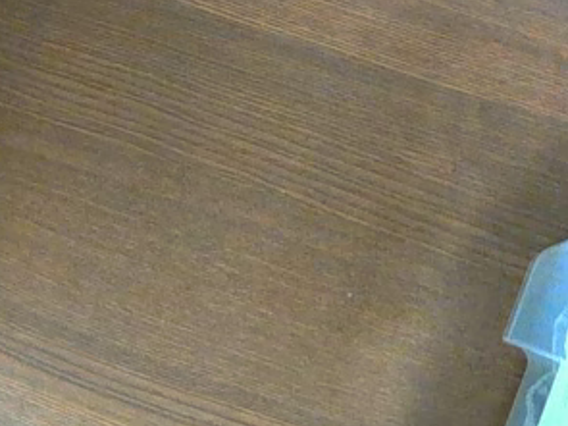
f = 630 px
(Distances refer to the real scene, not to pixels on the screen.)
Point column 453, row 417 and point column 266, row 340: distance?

0.128 meters.

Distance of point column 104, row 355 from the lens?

0.405 meters.

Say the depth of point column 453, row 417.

0.410 meters.

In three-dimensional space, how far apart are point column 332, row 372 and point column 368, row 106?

0.178 meters.

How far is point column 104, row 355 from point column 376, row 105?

0.248 meters.

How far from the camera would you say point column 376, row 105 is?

0.438 meters.

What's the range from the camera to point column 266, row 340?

0.411 meters.

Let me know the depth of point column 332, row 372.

0.410 meters.

